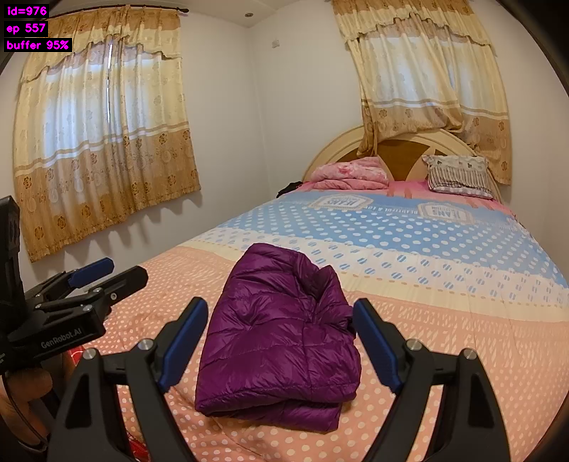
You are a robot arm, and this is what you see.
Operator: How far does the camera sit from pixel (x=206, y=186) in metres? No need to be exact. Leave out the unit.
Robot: 1.9
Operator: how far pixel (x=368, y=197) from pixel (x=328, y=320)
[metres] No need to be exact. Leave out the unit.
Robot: 1.1
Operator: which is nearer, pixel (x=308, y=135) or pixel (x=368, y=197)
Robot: pixel (x=368, y=197)
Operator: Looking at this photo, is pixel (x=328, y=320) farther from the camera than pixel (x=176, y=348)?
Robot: Yes.
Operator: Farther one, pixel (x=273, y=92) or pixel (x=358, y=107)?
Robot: pixel (x=273, y=92)
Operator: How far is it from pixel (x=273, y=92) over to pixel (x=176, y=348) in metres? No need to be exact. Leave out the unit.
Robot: 2.6
